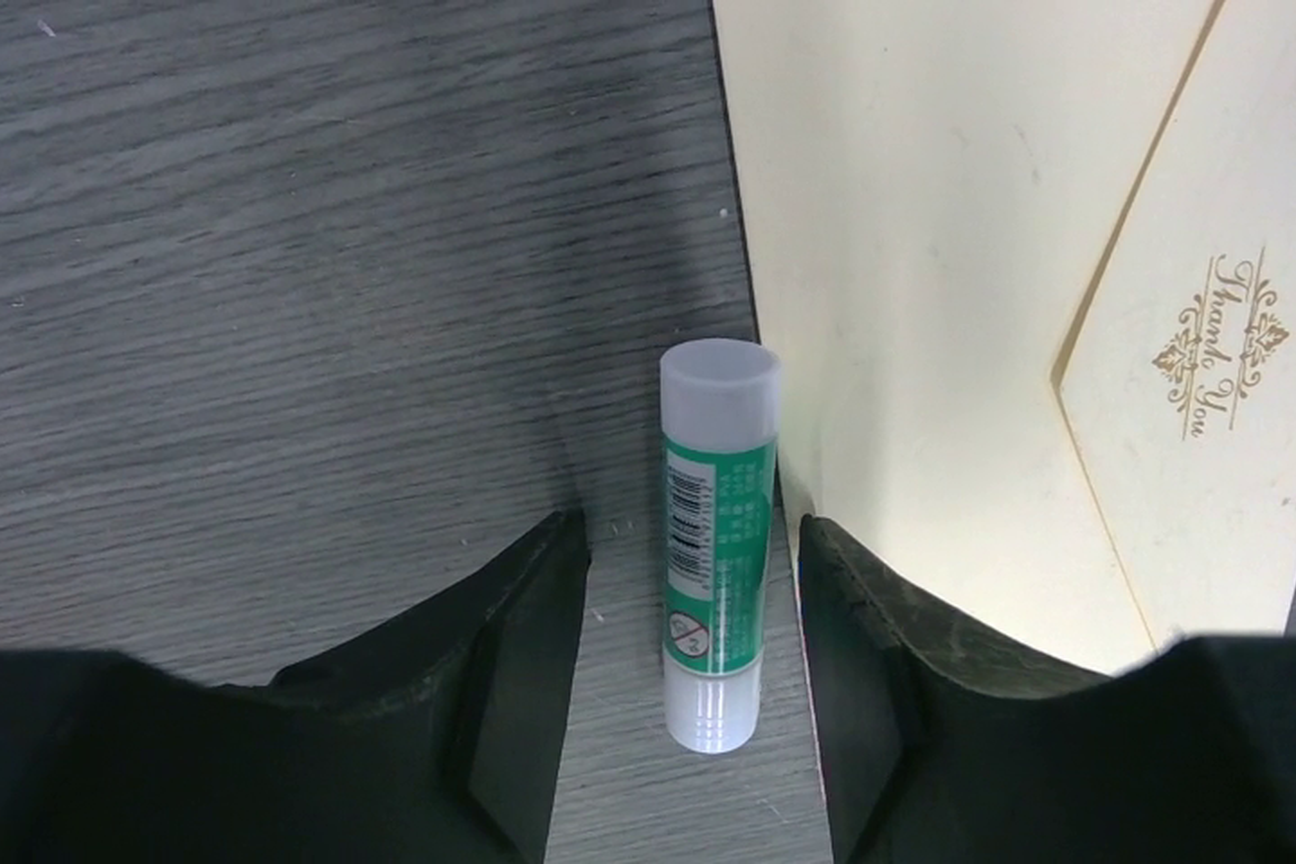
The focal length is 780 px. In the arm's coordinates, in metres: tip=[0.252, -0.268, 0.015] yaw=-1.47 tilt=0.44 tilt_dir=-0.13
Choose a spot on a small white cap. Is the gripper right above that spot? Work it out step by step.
Small white cap: pixel (710, 701)
Where the gripper would land: (688, 530)
Gap right in the image ≈ 0.002 m
Gap up in the image ≈ -0.028 m
Image right, in the arm's axes = (cos(yaw), sin(yaw)) = (cos(-1.47), sin(-1.47)) = (0.101, -0.995)
Image up, in the arm's axes = (-sin(yaw), cos(yaw)) = (0.995, 0.101)
Move = gap right × image right + gap up × image up = 0.002 × (0.101, -0.995) + (-0.028) × (0.995, 0.101) = (-0.028, -0.005) m
Target = tip + move = (0.252, -0.268) + (-0.028, -0.005) = (0.224, -0.273) m
Length of the move = √((-0.028)² + (-0.005)²) = 0.028 m
Lined up (within 0.02 m)? 0.028 ≥ 0.02, so no
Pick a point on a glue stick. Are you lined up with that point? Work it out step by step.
Glue stick: pixel (720, 373)
Where the gripper would land: (688, 530)
Gap right in the image ≈ 0.004 m
Gap up in the image ≈ 0.037 m
Image right, in the arm's axes = (cos(yaw), sin(yaw)) = (cos(-1.47), sin(-1.47)) = (0.101, -0.995)
Image up, in the arm's axes = (-sin(yaw), cos(yaw)) = (0.995, 0.101)
Move = gap right × image right + gap up × image up = 0.004 × (0.101, -0.995) + 0.037 × (0.995, 0.101) = (0.037, 0.000) m
Target = tip + move = (0.252, -0.268) + (0.037, 0.000) = (0.289, -0.268) m
Length of the move = √(0.037² + 0.000²) = 0.037 m
Lined up (within 0.02 m)? 0.037 ≥ 0.02, so no
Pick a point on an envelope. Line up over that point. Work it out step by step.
Envelope: pixel (1070, 188)
Where the gripper would land: (688, 530)
Gap right in the image ≈ 0.062 m
Gap up in the image ≈ 0.063 m
Image right, in the arm's axes = (cos(yaw), sin(yaw)) = (cos(-1.47), sin(-1.47)) = (0.101, -0.995)
Image up, in the arm's axes = (-sin(yaw), cos(yaw)) = (0.995, 0.101)
Move = gap right × image right + gap up × image up = 0.062 × (0.101, -0.995) + 0.063 × (0.995, 0.101) = (0.069, -0.055) m
Target = tip + move = (0.252, -0.268) + (0.069, -0.055) = (0.321, -0.323) m
Length of the move = √(0.069² + (-0.055)²) = 0.088 m
Lined up already (within 0.02 m)? 0.088 ≥ 0.02, so no
